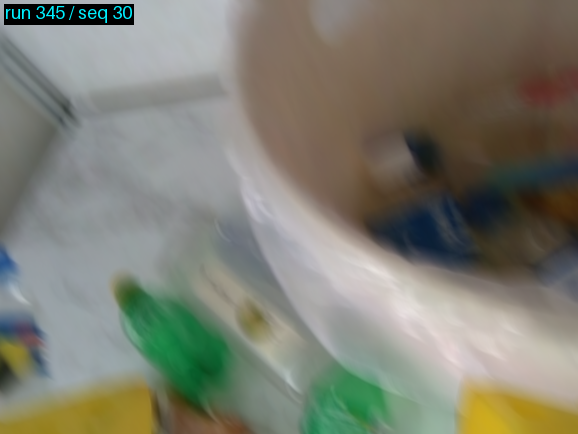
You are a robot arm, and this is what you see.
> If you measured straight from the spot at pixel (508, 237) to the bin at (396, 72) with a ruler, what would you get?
Approx. 13cm.
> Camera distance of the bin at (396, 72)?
Approx. 29cm.
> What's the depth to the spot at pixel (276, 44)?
Approx. 20cm.
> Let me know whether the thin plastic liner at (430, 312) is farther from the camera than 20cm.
No.
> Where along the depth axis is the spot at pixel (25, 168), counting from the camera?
Approx. 78cm.
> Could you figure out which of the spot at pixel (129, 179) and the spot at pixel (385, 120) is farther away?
The spot at pixel (129, 179).
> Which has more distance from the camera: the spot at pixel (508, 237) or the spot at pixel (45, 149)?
The spot at pixel (45, 149).
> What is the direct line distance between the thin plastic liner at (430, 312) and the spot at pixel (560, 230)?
Approx. 21cm.
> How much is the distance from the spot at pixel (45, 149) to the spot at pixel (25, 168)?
Approx. 6cm.
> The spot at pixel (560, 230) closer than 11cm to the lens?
No.
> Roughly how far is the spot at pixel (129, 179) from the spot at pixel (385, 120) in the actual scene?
Approx. 45cm.
